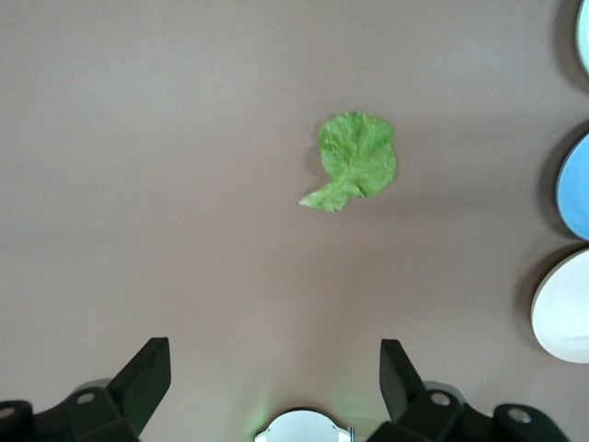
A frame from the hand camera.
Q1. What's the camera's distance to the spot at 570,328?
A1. ~61.4 cm.

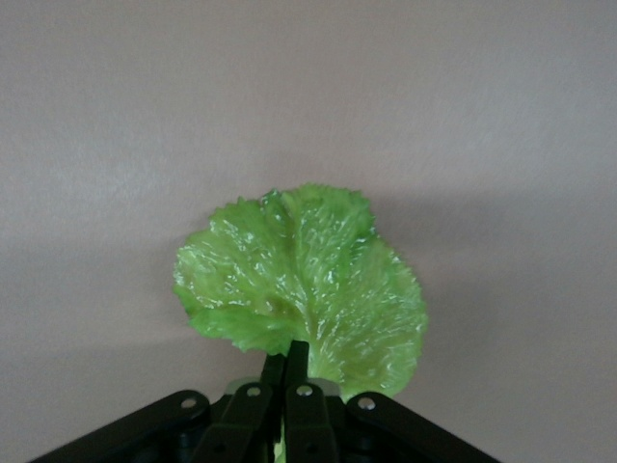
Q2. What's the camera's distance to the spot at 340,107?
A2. ~19.5 cm.

